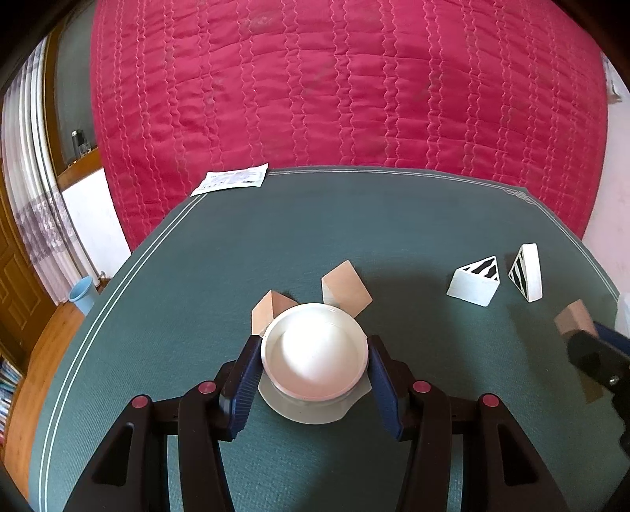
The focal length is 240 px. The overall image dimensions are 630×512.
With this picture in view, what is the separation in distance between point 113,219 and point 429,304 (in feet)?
3.141

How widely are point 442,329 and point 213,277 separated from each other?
21.6 cm

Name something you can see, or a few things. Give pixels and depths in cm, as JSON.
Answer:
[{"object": "green table", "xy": [276, 221], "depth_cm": 30.7}, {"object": "white leaflet", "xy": [232, 182], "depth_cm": 42.4}, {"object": "white bowl", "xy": [314, 353], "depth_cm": 11.1}]

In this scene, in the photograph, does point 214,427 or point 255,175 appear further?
point 255,175

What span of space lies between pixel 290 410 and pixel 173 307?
0.160m

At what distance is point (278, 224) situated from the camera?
300 mm

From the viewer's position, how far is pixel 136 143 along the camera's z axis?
1.484ft

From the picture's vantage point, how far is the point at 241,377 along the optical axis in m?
0.087

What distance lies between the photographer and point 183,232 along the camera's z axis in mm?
307

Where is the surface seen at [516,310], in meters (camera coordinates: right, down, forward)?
(0.187, 0.031, 0.172)

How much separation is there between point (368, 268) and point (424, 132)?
1.377ft

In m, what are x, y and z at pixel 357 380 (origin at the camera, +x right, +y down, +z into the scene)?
(0.017, 0.045, 0.099)

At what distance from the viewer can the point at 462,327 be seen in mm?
169

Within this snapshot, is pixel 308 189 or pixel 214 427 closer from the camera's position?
pixel 214 427

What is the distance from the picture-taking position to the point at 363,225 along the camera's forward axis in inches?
11.29

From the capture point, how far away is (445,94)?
365 mm

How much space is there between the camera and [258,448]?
0.115 metres

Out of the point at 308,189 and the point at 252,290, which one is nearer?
the point at 252,290
